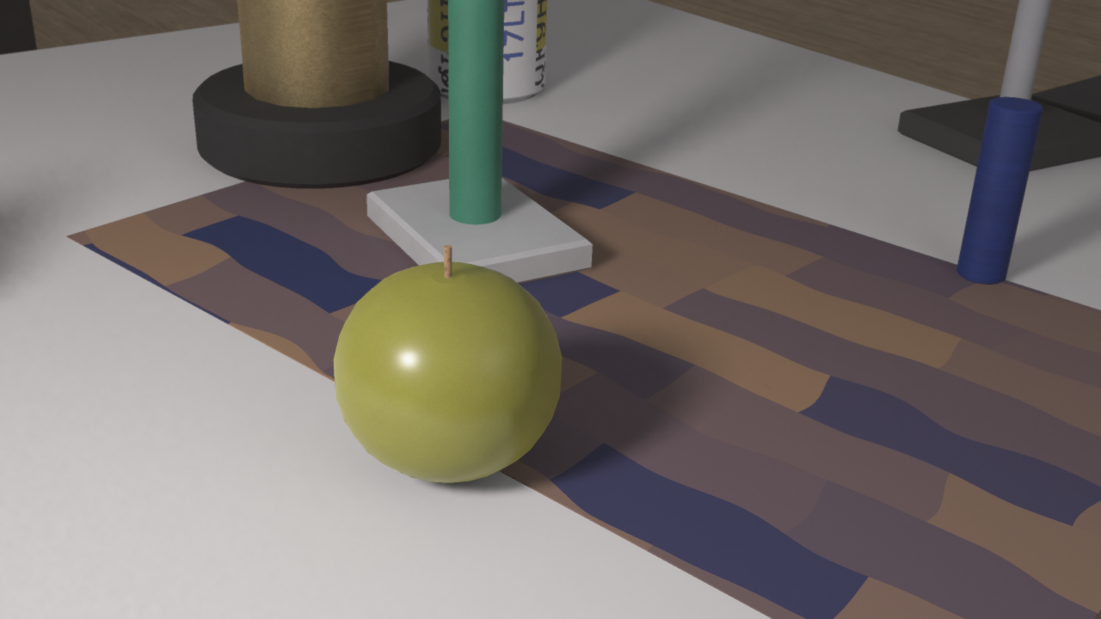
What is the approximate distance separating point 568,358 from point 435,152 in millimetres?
226

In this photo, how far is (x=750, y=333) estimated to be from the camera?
1.657 feet

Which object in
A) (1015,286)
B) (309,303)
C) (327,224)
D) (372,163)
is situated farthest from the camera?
(372,163)

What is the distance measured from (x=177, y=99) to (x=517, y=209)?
28.8 centimetres

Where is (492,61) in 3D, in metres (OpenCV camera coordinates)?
(-0.025, -0.105, 0.526)

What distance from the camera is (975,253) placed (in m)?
0.549

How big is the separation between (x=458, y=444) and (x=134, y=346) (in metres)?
0.172

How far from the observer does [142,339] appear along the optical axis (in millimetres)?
485

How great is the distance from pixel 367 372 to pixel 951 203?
383 millimetres

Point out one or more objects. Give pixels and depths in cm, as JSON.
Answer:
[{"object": "cylinder", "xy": [999, 189], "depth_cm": 53.3}]

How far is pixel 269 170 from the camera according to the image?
62.3 cm

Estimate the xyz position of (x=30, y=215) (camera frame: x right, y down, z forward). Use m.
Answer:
(-0.246, -0.045, 0.590)

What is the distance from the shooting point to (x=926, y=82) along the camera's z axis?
350.0 cm

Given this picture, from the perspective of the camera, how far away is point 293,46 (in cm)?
62.1

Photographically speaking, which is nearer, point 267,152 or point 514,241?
point 514,241

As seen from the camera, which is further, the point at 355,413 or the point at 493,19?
the point at 493,19

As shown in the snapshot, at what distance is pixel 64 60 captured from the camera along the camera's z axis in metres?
0.819

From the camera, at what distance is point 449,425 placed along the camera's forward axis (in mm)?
369
